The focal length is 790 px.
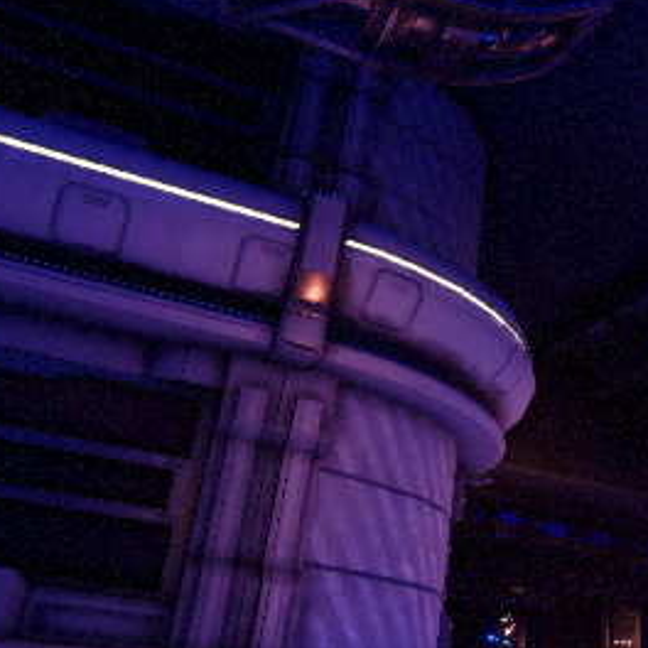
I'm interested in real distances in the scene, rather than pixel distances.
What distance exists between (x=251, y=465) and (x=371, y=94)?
16.3 ft

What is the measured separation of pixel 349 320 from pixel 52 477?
10.9 ft

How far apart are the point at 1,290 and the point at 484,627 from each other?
38336mm

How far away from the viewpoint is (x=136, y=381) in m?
8.53

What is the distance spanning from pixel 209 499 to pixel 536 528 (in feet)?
51.8

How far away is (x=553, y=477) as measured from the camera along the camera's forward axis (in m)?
18.1

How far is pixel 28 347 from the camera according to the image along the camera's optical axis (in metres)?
8.35

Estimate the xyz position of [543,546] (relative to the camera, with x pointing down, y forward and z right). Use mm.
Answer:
(6384, 21681, 6386)

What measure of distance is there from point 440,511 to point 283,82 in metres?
5.81

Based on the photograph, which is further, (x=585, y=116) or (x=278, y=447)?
(x=585, y=116)

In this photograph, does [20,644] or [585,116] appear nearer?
[20,644]

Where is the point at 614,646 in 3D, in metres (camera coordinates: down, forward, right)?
(12.35, 28.40, 11.20)

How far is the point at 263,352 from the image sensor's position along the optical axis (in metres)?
8.39

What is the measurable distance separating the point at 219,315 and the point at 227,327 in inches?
5.7

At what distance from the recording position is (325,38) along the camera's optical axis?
7.32 meters

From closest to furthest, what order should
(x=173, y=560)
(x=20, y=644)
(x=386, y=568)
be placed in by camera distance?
(x=20, y=644)
(x=173, y=560)
(x=386, y=568)

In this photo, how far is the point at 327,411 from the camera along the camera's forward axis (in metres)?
8.54

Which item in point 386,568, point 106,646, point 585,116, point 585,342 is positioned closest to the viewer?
point 106,646

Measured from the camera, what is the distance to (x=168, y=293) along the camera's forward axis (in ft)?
26.8

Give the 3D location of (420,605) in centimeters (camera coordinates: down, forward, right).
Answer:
(333, 913, 120)

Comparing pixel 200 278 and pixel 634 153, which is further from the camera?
pixel 634 153

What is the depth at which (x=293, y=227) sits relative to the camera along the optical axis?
8320 mm

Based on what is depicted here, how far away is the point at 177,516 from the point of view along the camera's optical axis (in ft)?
26.9
